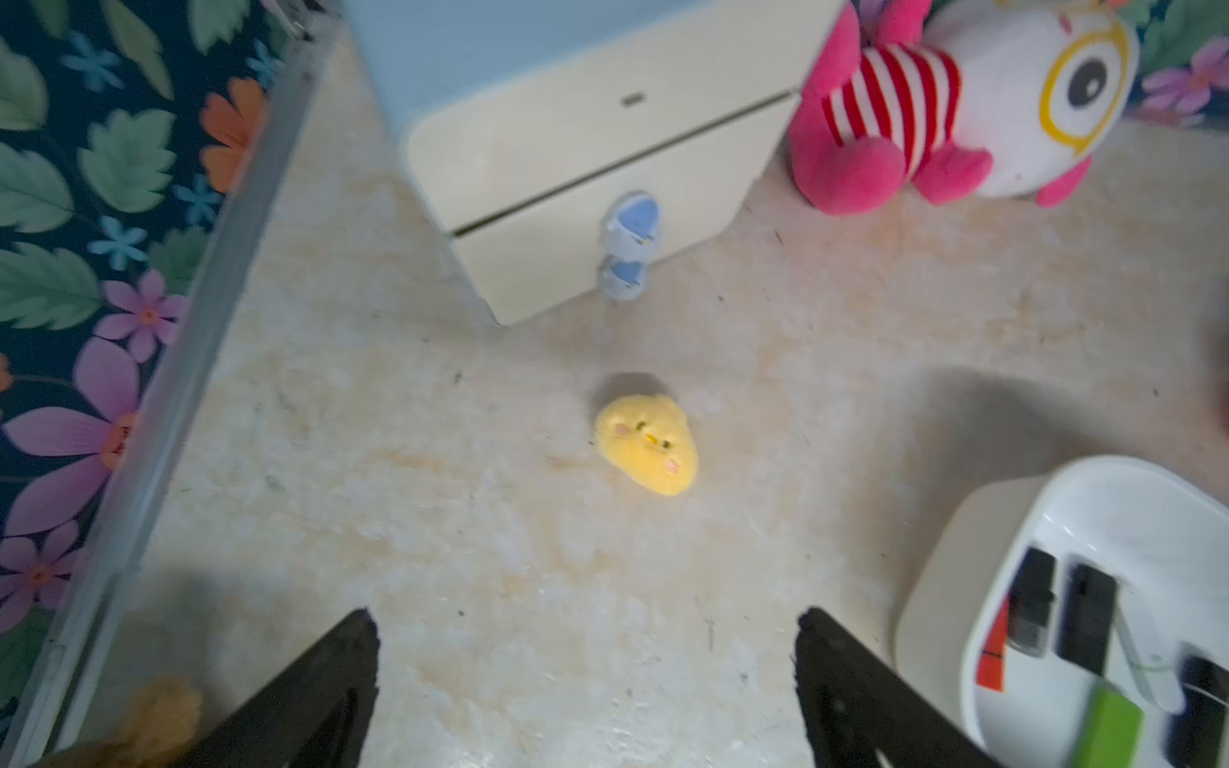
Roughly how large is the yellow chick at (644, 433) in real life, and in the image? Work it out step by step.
True size: about 6.4 cm
Opposite edges: (606, 405), (696, 471)
Size in the image = sqrt((696 - 606)^2 + (471 - 405)^2) = 112 px
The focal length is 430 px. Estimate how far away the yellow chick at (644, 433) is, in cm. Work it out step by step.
Depth = focal length * true size / size in the image = 430 * 6.4 / 112 = 24.6 cm
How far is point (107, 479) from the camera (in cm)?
27.4
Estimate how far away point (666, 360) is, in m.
0.29
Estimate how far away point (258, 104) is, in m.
0.36
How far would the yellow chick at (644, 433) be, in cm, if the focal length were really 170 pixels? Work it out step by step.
Depth = focal length * true size / size in the image = 170 * 6.4 / 112 = 9.7 cm
